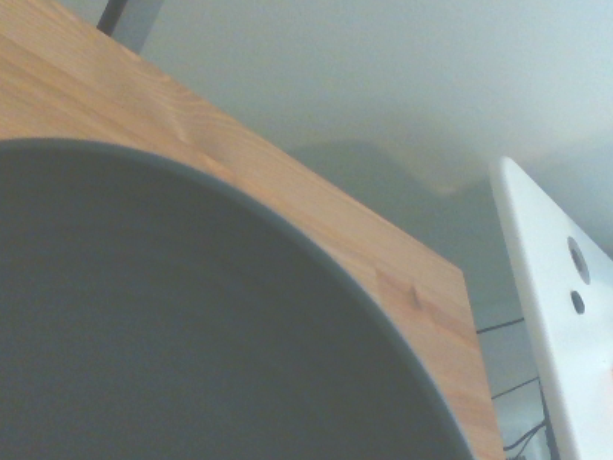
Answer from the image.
**Question:** The surface at column 558, row 64: less than 200 centimetres from camera? True or false?
**Answer:** True

**Question:** how far away is the surface at column 236, row 183 from the surface at column 305, row 70
**Answer:** The distance of the surface at column 305, row 70 from the surface at column 236, row 183 is about 47.2 centimetres.

**Question:** In this image, which is closer: the surface at column 305, row 70 or the surface at column 236, row 183?
**Answer:** Comparing the surface at column 305, row 70 with the surface at column 236, row 183, the nearer to the camera is the surface at column 236, row 183.

**Question:** Where along the depth axis is the surface at column 212, row 125, counting from the camera?
**Answer:** From where the picture was taken, the surface at column 212, row 125 is about 55.4 centimetres away.

**Question:** The surface at column 146, row 14: less than 100 centimetres from camera? True or false?
**Answer:** True

